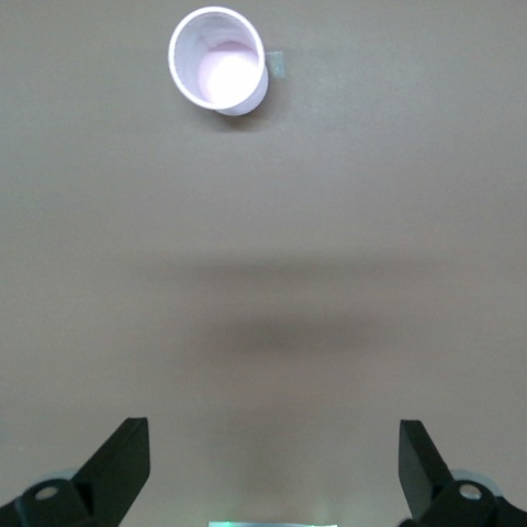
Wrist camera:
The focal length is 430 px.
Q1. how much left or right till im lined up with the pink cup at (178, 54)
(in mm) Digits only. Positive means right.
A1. -113

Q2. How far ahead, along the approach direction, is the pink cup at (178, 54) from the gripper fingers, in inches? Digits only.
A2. 10.9

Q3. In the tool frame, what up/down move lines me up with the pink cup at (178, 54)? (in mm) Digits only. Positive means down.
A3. -251

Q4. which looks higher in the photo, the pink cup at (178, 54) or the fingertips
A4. the pink cup at (178, 54)

